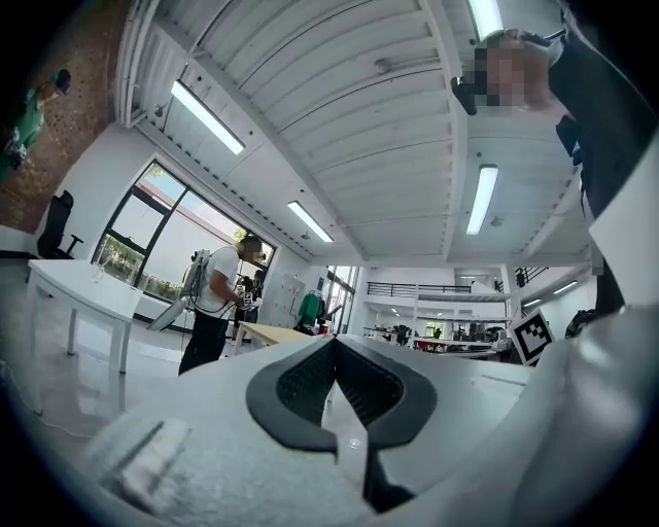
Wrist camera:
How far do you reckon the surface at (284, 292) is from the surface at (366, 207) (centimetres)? approx. 259.2 cm
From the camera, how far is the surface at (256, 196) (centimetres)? approx. 275.8 cm
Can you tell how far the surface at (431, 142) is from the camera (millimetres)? approx. 1232 mm
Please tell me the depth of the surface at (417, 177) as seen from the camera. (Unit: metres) approx. 1.683 m
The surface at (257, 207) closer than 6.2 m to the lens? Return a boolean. true
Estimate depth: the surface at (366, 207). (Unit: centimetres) approx. 245.5 cm
